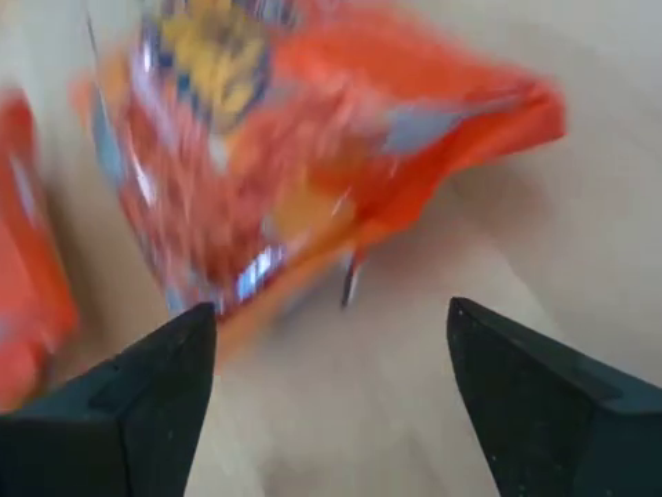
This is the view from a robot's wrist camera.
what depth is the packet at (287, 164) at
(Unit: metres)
0.118 metres
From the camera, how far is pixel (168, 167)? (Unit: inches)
5.1 inches
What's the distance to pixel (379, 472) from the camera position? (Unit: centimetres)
12.3 centimetres
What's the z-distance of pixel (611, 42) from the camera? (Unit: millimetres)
141 millimetres
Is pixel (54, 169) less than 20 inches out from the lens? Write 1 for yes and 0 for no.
1
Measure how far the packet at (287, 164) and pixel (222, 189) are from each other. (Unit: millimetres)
20 millimetres
